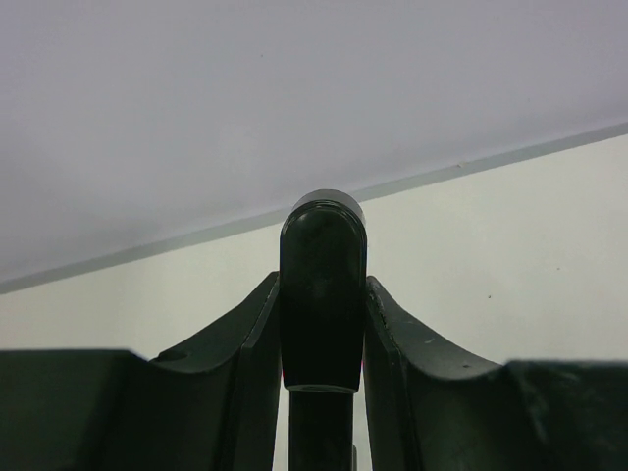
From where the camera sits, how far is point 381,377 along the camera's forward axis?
0.094 meters

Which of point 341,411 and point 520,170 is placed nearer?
point 341,411

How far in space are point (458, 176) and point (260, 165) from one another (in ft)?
0.819

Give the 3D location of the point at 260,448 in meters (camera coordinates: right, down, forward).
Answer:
(-0.015, 0.053, 0.095)

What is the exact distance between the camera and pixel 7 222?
44.0 cm

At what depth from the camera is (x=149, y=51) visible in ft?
1.095

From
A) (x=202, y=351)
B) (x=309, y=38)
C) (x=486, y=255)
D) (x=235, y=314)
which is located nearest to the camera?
(x=202, y=351)

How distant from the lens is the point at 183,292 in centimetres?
43.5

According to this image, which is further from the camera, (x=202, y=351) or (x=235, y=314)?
(x=235, y=314)

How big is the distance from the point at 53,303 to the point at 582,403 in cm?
54.8

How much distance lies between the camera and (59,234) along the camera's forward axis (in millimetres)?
470

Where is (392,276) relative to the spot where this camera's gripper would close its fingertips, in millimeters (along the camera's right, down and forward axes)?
(77, 23, 256)

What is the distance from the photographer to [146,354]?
393mm

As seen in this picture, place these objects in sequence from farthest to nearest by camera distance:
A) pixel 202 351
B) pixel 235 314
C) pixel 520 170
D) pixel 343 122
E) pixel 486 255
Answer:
pixel 520 170, pixel 343 122, pixel 486 255, pixel 235 314, pixel 202 351

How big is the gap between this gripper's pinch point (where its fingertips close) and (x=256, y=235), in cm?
33.3

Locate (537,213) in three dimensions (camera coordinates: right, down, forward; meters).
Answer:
(0.244, -0.025, 0.426)

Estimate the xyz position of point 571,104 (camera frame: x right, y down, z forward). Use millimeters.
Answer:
(316, -165, 475)

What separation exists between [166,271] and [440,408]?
1.499ft

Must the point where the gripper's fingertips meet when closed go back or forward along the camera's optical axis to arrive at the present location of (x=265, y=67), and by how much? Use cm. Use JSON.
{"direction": "forward", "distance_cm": 21.6}

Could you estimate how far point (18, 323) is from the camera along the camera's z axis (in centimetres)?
44.5

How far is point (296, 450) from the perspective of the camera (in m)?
0.137

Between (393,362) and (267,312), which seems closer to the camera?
(393,362)

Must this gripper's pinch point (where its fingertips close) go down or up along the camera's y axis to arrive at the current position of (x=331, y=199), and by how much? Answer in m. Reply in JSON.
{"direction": "up", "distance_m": 0.031}

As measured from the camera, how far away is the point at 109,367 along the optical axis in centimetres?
3.5

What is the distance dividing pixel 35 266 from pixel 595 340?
64.1cm

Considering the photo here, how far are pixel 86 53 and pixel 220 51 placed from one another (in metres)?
0.112

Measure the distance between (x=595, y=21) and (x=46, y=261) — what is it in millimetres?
704
